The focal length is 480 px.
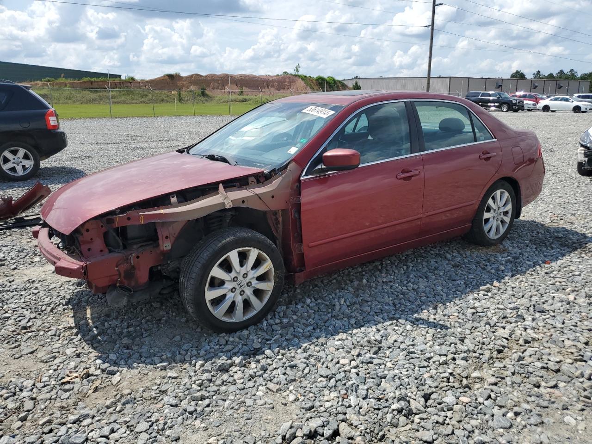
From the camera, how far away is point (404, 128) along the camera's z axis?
14.8 ft

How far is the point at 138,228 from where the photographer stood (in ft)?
11.5

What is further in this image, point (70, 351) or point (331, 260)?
point (331, 260)

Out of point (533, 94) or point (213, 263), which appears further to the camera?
point (533, 94)

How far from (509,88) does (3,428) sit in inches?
2841

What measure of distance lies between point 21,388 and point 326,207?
2440mm

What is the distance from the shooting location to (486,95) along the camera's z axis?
37531 millimetres

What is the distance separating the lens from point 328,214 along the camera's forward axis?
389 centimetres

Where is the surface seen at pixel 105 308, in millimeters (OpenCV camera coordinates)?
(-1601, 728, 4012)

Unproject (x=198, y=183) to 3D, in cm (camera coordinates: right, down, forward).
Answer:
(-72, -28, 354)

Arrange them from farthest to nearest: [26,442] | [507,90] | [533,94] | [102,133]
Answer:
[507,90], [533,94], [102,133], [26,442]

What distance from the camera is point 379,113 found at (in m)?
4.42

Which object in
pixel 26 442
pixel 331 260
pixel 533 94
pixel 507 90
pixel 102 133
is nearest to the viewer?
pixel 26 442

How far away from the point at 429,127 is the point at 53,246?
11.5ft

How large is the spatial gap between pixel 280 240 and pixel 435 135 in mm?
1968

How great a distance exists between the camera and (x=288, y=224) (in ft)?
12.6

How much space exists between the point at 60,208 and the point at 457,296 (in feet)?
11.0

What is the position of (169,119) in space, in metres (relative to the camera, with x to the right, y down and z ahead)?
(-7.26, -5.91, 27.44)

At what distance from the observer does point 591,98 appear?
40.0 meters

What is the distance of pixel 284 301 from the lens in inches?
162

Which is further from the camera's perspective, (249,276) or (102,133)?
(102,133)

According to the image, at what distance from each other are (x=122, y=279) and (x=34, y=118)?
755cm

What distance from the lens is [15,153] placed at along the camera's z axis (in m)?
9.30
